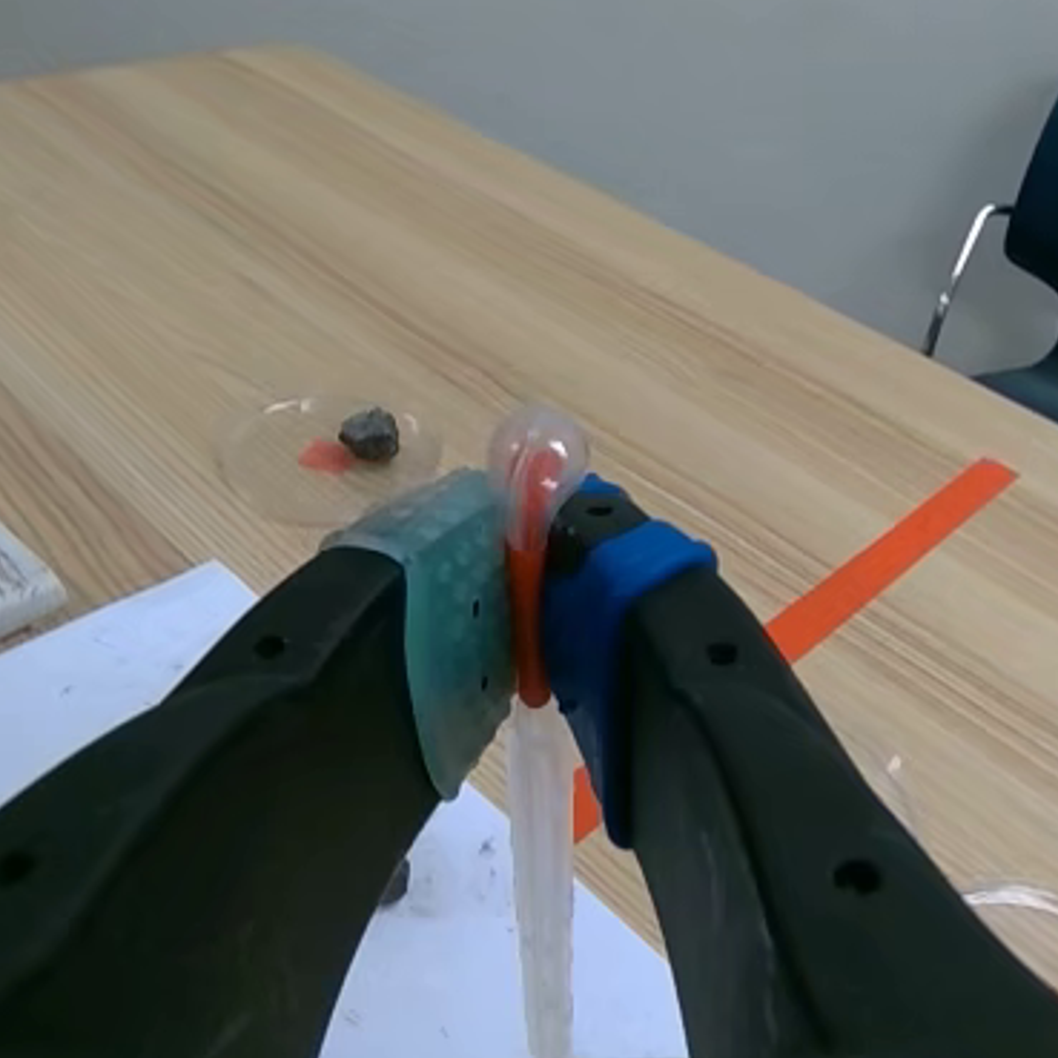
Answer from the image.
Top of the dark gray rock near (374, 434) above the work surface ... 1.9 cm
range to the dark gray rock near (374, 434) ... 46.5 cm
